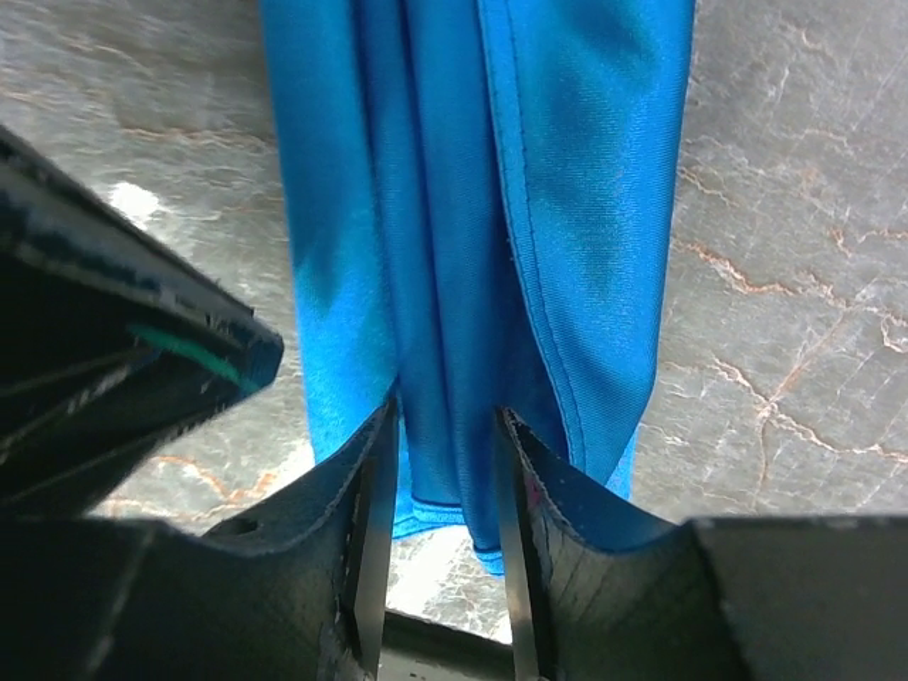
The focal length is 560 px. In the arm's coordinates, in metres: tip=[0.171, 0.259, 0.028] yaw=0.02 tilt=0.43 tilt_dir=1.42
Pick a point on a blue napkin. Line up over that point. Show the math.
Blue napkin: at (480, 148)
Spot straight below the gripper: (444, 419)
Gap right in the image ≈ 0.009 m
Gap up in the image ≈ 0.069 m
Image right, in the arm's axes = (cos(yaw), sin(yaw)) = (cos(0.02), sin(0.02)) = (1.000, 0.020)
Image up, in the arm's axes = (-sin(yaw), cos(yaw)) = (-0.020, 1.000)
Move = gap right * image right + gap up * image up = 0.009 * (1.000, 0.020) + 0.069 * (-0.020, 1.000) = (0.008, 0.069) m
Goal = tip + move = (0.171, 0.259) + (0.008, 0.069) = (0.179, 0.328) m
Distance to move = sqrt(0.008^2 + 0.069^2) = 0.069 m
Already lined up (within 0.02 m)? 0.069 >= 0.02, so no
